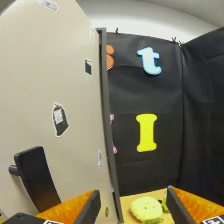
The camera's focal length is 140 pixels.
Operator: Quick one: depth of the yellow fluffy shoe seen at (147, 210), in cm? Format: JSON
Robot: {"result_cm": 52.1}
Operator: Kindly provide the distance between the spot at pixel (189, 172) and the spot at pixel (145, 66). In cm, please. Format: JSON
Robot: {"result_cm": 109.4}
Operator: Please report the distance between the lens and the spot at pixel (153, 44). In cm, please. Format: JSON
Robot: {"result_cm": 107.5}
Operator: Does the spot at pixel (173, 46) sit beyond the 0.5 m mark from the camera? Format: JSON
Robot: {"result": true}
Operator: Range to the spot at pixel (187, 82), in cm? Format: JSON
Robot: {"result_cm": 107.5}
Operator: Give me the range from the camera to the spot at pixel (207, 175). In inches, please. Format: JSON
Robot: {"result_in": 32.9}
